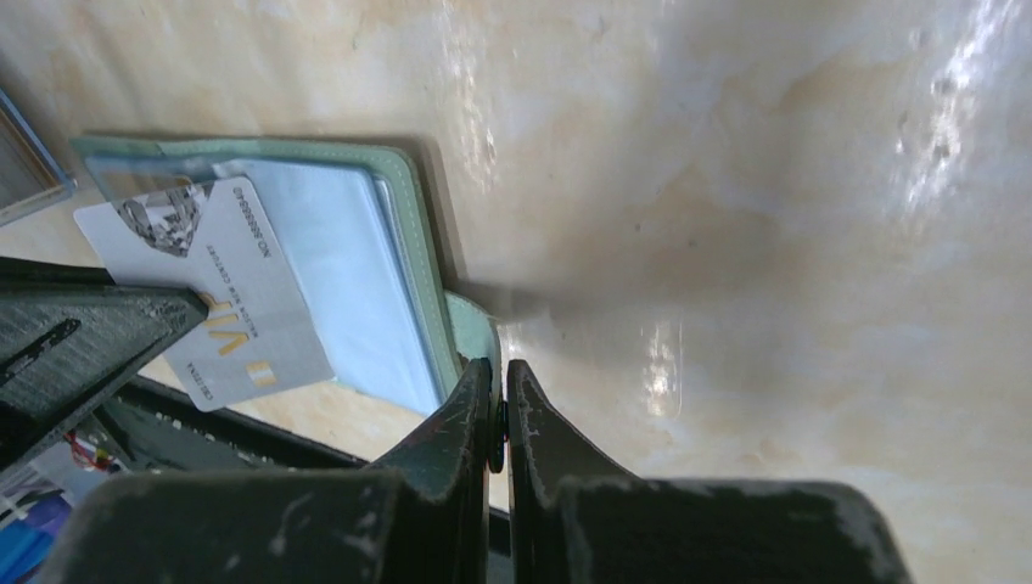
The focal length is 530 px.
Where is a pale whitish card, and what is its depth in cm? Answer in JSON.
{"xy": [180, 237], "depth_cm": 17.1}
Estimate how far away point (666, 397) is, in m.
0.15
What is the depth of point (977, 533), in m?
0.13
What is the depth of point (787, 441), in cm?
13.8
